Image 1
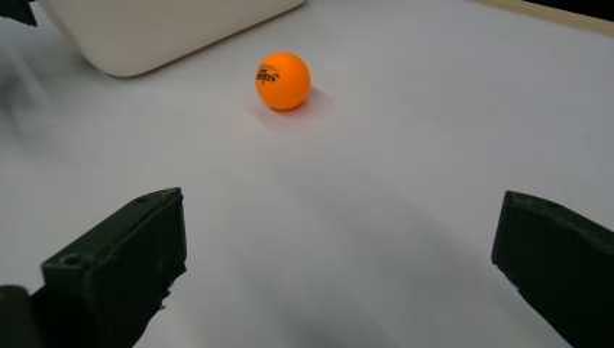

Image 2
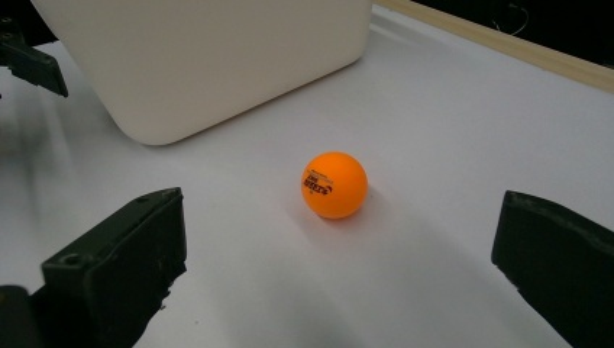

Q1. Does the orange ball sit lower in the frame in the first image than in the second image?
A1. No

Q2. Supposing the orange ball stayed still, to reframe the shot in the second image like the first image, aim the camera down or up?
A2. Down

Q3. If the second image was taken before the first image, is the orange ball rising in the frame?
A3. Yes

